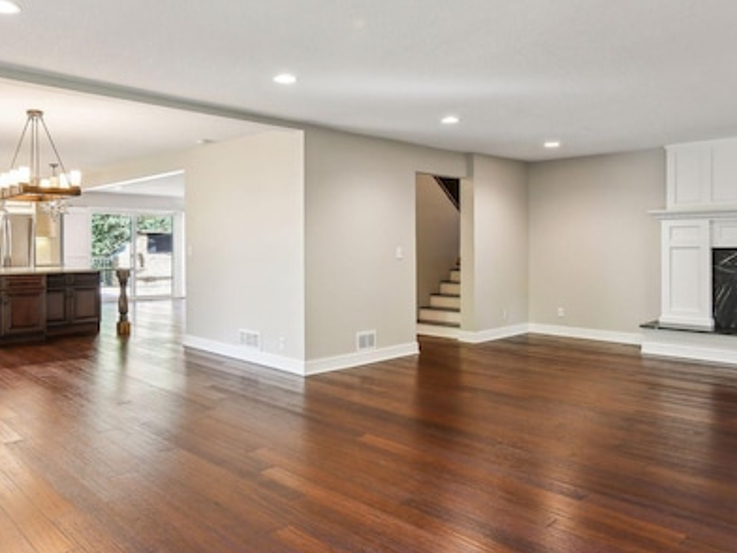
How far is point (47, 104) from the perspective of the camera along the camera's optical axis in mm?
4751

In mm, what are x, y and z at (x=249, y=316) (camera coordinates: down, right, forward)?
(447, -1343, 6537)

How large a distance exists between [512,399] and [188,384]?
113 inches

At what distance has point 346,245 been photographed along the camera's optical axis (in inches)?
251

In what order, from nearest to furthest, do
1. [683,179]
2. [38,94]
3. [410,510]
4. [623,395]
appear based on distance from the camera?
[410,510], [38,94], [623,395], [683,179]

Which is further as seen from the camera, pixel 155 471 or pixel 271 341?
pixel 271 341

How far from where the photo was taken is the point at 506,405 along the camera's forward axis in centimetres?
494

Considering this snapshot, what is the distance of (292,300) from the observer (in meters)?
6.03

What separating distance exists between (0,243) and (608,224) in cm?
984

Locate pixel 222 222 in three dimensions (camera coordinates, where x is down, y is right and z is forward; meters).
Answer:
(-0.63, -1.72, 6.83)

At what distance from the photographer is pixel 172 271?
539 inches

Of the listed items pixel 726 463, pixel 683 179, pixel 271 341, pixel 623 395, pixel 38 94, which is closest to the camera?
pixel 726 463

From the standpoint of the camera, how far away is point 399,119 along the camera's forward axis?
5.70m

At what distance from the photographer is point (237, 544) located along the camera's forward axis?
256 centimetres

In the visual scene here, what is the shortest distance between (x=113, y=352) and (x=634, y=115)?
245 inches

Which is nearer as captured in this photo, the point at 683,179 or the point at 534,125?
the point at 534,125

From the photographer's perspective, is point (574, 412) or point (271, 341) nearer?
point (574, 412)

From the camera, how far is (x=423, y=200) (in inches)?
378

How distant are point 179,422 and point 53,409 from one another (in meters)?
1.13

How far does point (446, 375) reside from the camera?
604cm

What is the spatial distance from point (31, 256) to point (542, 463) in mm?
9832

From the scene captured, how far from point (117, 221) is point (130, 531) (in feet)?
36.8

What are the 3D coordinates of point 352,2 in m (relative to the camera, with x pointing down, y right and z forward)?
(-1.38, -0.09, 2.97)
